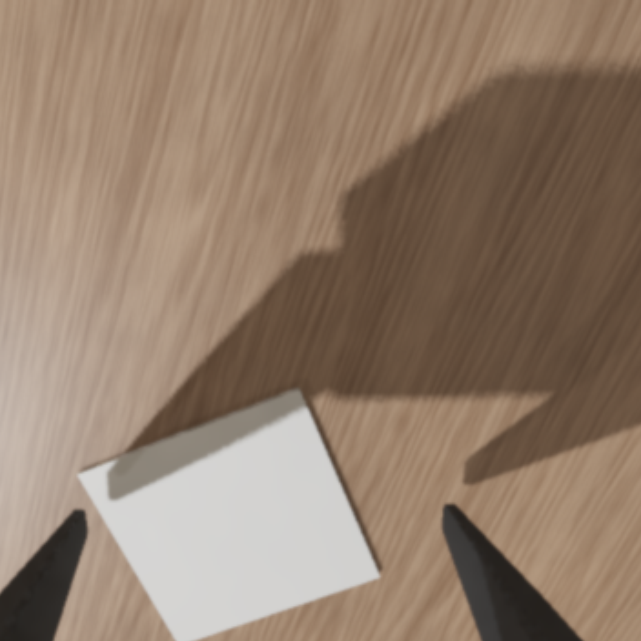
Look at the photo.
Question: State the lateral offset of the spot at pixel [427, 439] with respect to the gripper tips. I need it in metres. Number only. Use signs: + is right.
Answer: 0.047

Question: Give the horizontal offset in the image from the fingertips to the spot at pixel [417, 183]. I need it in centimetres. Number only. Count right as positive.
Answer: 3.9

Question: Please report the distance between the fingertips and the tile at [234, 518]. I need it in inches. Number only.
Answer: 0.6

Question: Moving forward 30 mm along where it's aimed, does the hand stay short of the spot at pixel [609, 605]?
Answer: no

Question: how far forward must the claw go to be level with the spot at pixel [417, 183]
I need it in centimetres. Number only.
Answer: 1.4

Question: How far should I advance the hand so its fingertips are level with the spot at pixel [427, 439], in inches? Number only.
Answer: 0.5

